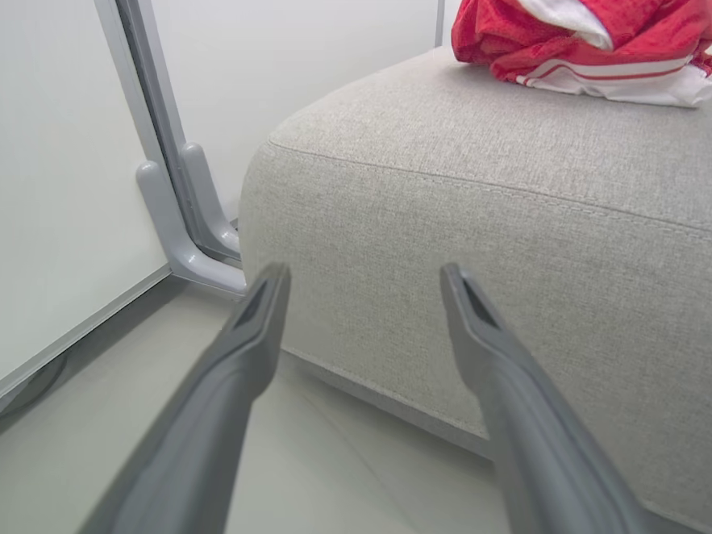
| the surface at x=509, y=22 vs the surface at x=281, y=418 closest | The surface at x=509, y=22. |
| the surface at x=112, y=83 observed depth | 486 millimetres. |
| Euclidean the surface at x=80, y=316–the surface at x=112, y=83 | 307 millimetres. |
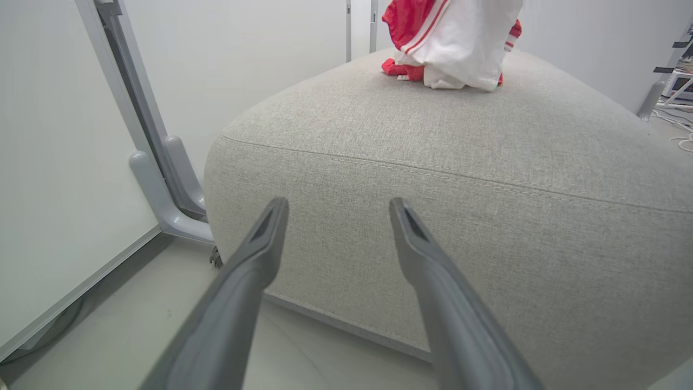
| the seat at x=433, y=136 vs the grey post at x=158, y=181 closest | The seat. |
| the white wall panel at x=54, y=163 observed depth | 376 millimetres. |
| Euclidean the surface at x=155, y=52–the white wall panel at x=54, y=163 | 261 millimetres. |
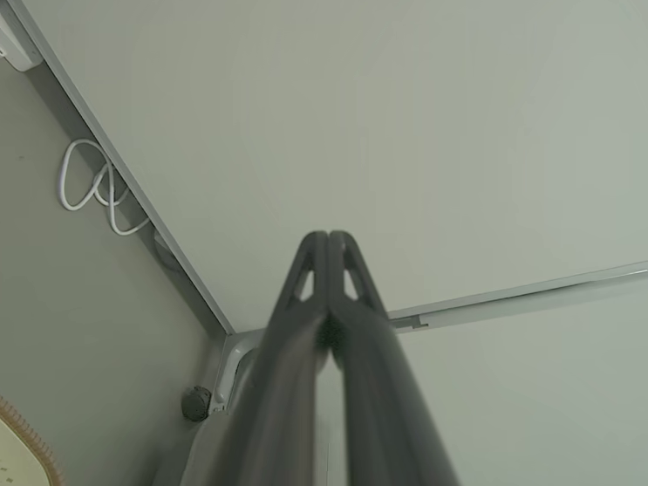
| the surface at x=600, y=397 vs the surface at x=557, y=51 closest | The surface at x=557, y=51. |
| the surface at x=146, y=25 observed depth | 605 millimetres. |
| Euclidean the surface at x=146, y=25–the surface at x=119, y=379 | 574 millimetres. |
